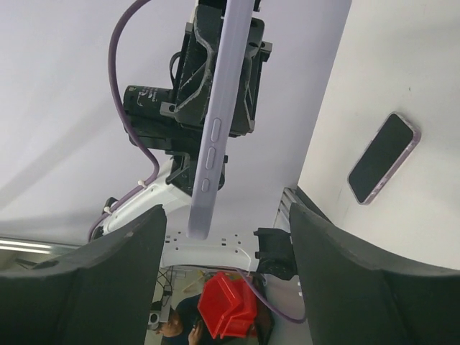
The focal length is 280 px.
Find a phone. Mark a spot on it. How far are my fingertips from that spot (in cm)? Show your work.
Where the fingertips would meet: pixel (228, 209), depth ≈ 14.9 cm
Phone: pixel (398, 136), depth ≈ 41.3 cm
Forward = object depth - fingertip depth = 41.3 - 14.9 = 26.4 cm
Right of the fingertips ≈ 25.1 cm
Down from the fingertips ≈ -7.6 cm
Total distance = √(forward² + right² + down²) = √(26.4² + 25.1² + (-7.6)²) = 37.2 cm
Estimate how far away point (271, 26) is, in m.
0.71
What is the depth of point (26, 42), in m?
0.67
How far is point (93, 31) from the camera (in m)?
0.67
